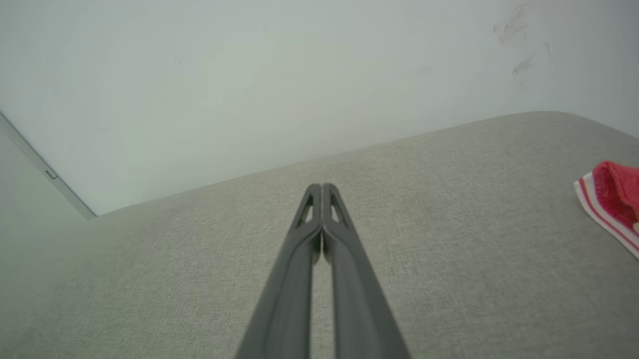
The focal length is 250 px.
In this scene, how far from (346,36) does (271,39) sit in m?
0.16

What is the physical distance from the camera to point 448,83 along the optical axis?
54.9 centimetres

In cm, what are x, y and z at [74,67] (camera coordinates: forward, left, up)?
(60.9, 63.8, 28.9)

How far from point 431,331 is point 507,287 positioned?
6.7cm

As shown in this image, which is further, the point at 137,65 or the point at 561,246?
the point at 137,65

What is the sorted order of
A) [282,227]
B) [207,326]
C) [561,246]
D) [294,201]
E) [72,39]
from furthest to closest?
1. [72,39]
2. [294,201]
3. [282,227]
4. [207,326]
5. [561,246]

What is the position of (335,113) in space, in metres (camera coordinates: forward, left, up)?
(0.606, -0.044, 0.157)

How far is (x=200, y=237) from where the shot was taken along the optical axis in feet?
1.11

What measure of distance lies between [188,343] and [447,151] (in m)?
0.38

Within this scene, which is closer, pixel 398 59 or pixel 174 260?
pixel 174 260

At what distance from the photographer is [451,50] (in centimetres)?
51.7

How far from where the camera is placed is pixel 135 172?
769 mm

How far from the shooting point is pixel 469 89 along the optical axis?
0.55 metres

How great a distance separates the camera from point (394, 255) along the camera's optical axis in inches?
8.77

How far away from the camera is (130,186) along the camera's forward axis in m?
0.81

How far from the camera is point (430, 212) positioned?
0.837 feet

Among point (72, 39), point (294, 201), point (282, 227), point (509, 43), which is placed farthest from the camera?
point (72, 39)

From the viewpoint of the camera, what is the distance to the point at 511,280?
17.7 cm

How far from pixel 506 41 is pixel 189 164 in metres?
0.85

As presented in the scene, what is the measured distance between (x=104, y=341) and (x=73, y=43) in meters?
0.73

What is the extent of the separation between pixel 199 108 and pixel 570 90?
2.929 ft

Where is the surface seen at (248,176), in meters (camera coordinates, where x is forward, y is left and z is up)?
(0.497, 0.140, 0.002)

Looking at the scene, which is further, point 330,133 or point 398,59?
point 330,133
